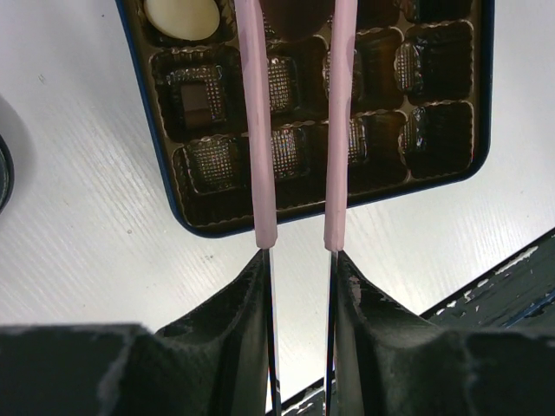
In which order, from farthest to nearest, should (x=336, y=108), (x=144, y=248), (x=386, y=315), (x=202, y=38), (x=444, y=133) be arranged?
1. (x=144, y=248)
2. (x=444, y=133)
3. (x=202, y=38)
4. (x=336, y=108)
5. (x=386, y=315)

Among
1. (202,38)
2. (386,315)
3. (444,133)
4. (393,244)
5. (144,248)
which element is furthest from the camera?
(393,244)

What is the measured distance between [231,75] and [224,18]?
2.8 centimetres

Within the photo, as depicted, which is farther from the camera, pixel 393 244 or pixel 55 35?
pixel 393 244

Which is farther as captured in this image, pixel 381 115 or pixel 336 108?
pixel 381 115

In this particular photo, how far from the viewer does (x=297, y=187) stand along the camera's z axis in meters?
0.22

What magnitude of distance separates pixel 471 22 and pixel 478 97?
0.131 ft

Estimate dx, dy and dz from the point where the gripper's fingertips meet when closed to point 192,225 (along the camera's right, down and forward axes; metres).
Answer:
(-0.052, -0.010, 0.042)

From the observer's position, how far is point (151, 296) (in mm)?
256

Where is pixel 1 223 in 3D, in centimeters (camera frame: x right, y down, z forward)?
(-15.7, 0.9, 22.5)

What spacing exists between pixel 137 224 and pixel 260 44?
16.7cm

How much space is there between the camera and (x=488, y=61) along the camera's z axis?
0.658ft

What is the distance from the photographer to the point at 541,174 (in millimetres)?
298

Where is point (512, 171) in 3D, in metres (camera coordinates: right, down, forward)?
(0.191, -0.030, 0.291)

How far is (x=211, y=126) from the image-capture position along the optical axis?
0.20m

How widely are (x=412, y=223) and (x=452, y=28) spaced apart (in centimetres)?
14.0

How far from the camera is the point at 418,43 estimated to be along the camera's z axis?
20.5 cm

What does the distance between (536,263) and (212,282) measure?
287 millimetres

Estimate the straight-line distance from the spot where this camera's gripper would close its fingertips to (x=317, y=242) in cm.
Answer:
12.4

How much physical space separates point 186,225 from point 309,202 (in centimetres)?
6.5

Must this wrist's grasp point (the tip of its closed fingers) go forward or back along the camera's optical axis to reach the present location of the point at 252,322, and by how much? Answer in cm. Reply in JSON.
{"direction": "back", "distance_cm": 6.6}

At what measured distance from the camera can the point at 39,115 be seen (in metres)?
0.21

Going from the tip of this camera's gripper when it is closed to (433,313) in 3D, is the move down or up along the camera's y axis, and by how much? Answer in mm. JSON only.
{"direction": "down", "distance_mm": 72}

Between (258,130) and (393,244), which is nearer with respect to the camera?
(258,130)

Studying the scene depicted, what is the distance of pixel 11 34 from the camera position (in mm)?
201

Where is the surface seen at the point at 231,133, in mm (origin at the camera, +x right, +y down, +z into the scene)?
(-24, -39, 200)

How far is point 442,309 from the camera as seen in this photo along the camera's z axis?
1.034ft
